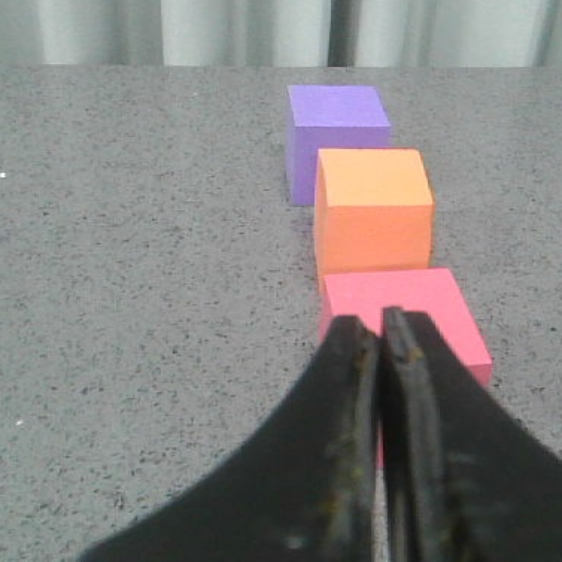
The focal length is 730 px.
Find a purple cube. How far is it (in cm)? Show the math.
Location: (331, 117)
Edges: (286, 145), (388, 145)
Span in the image = 388 - 286 = 102 px
Real span ≈ 6.5 cm
Depth = focal length * real span / span in the image = 730 * 6.5 / 102 = 46.5 cm
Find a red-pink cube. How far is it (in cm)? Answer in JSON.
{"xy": [430, 291], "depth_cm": 32.5}
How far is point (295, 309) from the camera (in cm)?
39.6
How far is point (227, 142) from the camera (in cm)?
54.1
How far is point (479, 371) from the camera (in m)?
0.29
